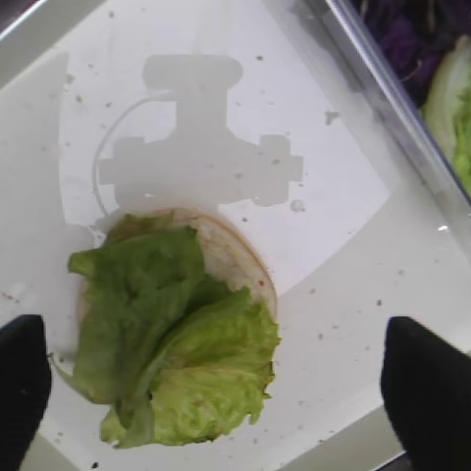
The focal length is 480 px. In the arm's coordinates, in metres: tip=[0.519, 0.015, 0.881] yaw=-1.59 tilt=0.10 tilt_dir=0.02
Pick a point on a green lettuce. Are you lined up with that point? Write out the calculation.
Green lettuce: at (176, 350)
Going straight down, the gripper lands at: (215, 235)
Offset right in the image ≈ -0.015 m
Offset up in the image ≈ -0.044 m
Image right, in the arm's axes = (cos(yaw), sin(yaw)) = (cos(-1.59), sin(-1.59)) = (-0.019, -1.000)
Image up, in the arm's axes = (-sin(yaw), cos(yaw)) = (1.000, -0.019)
Move = offset right × image right + offset up × image up = -0.015 × (-0.019, -1.000) + (-0.044) × (1.000, -0.019) = (-0.044, 0.016) m
New position = tip + move = (0.519, 0.015) + (-0.044, 0.016) = (0.475, 0.031) m
Length of the move = √((-0.044)² + 0.016²) = 0.047 m
Lined up (within 0.02 m)? 0.047 ≥ 0.02, so no
